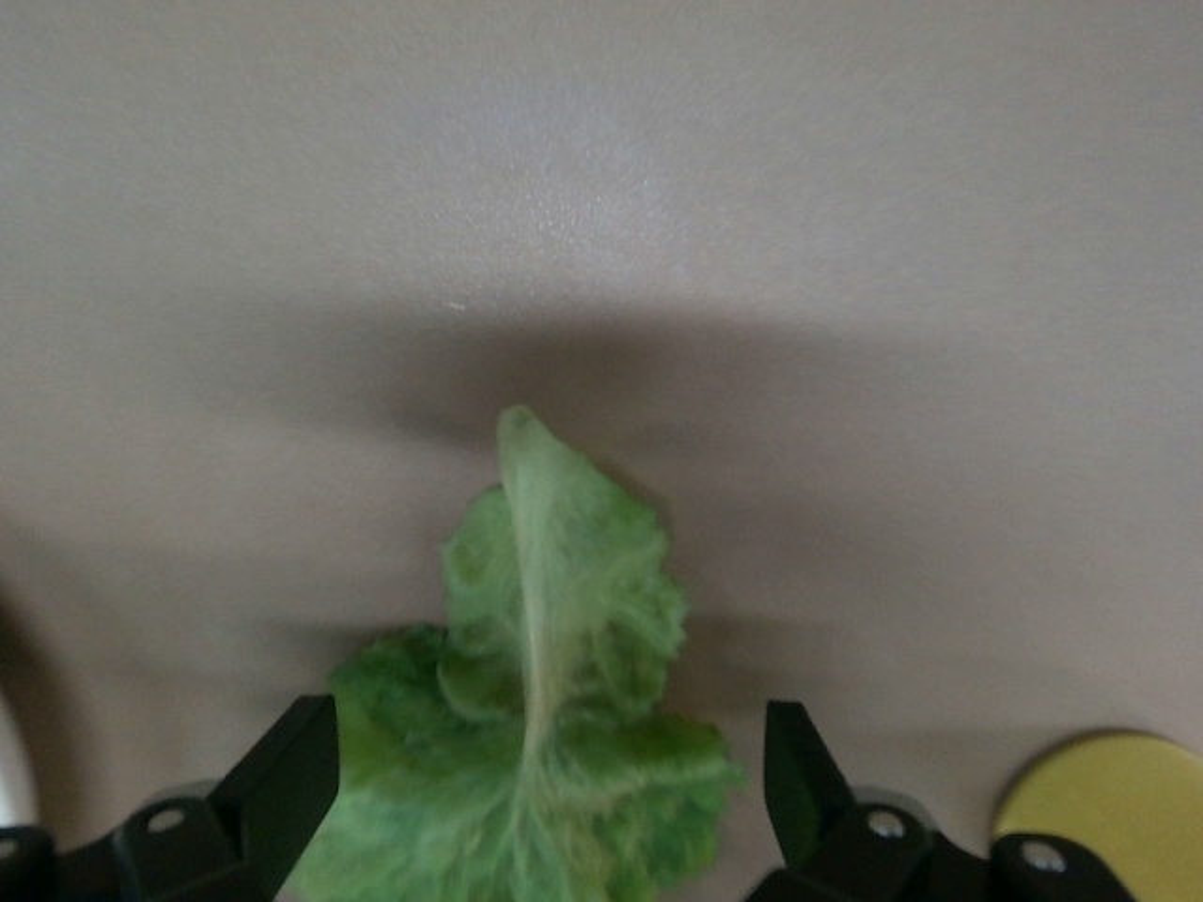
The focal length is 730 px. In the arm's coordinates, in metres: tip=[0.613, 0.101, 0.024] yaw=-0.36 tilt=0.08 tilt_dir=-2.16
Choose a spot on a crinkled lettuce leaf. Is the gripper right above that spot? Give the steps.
Crinkled lettuce leaf: pixel (534, 713)
Going straight down, the gripper lands at: (561, 695)
Error right in the image ≈ -0.006 m
Error up in the image ≈ -0.006 m
Image right, in the arm's axes = (cos(yaw), sin(yaw)) = (cos(-0.36), sin(-0.36)) = (0.936, -0.352)
Image up, in the arm's axes = (-sin(yaw), cos(yaw)) = (0.352, 0.936)
Move = error right * image right + error up * image up = -0.006 * (0.936, -0.352) + (-0.006) * (0.352, 0.936) = (-0.008, -0.004) m
New position = tip + move = (0.613, 0.101) + (-0.008, -0.004) = (0.605, 0.097) m
Distance to move = sqrt((-0.008)^2 + (-0.004)^2) = 0.009 m
Lined up (within 0.02 m)? 0.009 < 0.02, so yes
